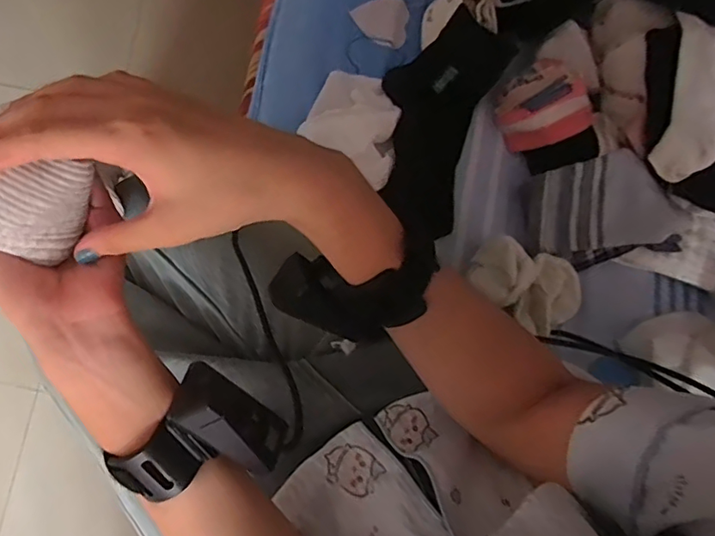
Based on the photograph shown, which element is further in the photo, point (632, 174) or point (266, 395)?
point (632, 174)

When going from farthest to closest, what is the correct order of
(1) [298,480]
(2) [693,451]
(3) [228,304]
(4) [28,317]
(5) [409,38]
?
1. (5) [409,38]
2. (3) [228,304]
3. (1) [298,480]
4. (2) [693,451]
5. (4) [28,317]

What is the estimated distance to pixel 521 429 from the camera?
0.353m

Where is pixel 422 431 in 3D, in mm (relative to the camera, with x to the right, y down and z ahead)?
(41, 115, 408)

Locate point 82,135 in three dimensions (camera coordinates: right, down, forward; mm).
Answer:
(-123, -59, 222)

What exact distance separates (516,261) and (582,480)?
0.233 meters

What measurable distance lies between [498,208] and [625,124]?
128mm

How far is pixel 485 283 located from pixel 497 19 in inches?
9.63

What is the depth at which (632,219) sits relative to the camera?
1.797ft

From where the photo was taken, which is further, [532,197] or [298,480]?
[532,197]

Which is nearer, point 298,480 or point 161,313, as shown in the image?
point 298,480

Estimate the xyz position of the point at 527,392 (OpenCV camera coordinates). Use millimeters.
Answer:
(95, 73, 351)

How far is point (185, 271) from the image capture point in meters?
0.465

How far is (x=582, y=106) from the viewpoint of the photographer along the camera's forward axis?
530 millimetres

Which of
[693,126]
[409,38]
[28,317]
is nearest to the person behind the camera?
[28,317]

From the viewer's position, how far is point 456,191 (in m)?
0.556

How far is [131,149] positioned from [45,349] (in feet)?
0.371

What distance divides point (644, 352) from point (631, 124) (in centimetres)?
20.4

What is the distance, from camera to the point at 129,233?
0.840 feet

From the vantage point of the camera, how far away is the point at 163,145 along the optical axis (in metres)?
0.233

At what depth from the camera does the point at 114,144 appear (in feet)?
0.746

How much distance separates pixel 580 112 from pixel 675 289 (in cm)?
18.9

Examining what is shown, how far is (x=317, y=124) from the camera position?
499 mm
